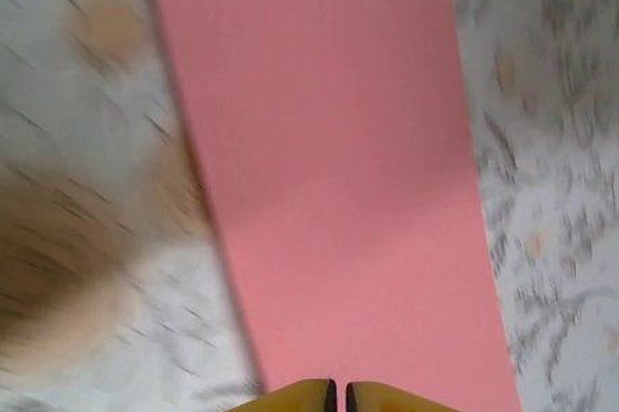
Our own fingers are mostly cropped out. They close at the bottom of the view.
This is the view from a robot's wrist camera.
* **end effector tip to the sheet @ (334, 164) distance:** 0.074 m
